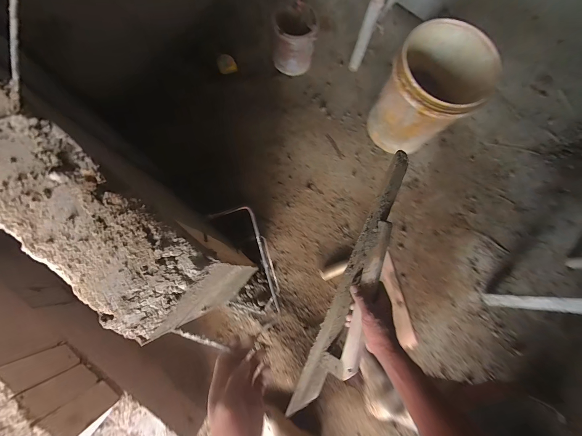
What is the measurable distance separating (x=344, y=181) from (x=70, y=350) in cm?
103.5

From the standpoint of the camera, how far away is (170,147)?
957 millimetres

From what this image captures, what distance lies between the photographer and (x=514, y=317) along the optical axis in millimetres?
961

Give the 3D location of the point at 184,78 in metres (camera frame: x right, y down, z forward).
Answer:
(-0.453, -0.592, 1.099)

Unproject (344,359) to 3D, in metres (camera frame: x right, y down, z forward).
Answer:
(0.107, 0.287, 0.522)

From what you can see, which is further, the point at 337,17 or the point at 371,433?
the point at 337,17

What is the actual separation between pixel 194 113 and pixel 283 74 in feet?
1.41

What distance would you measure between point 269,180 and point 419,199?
24.32 inches

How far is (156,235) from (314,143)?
892mm

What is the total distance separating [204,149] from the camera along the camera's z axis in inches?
39.34

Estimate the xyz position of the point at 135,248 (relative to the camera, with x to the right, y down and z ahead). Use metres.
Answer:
(-0.187, 0.037, 0.312)

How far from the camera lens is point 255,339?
90.9 centimetres

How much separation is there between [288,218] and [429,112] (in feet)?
1.93

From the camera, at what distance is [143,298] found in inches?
12.10

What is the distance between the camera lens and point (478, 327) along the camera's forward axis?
0.96 meters

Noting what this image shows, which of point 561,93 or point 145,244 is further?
point 561,93

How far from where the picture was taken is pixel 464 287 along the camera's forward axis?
3.253 feet

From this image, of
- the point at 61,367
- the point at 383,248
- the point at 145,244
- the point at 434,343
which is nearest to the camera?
the point at 145,244

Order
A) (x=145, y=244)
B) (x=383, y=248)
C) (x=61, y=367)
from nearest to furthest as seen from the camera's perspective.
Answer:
(x=145, y=244) < (x=383, y=248) < (x=61, y=367)

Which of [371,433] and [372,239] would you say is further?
[371,433]

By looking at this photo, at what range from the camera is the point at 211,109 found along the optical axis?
1.09 m

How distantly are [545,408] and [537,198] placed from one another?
36.46 inches

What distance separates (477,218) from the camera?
104.7 cm
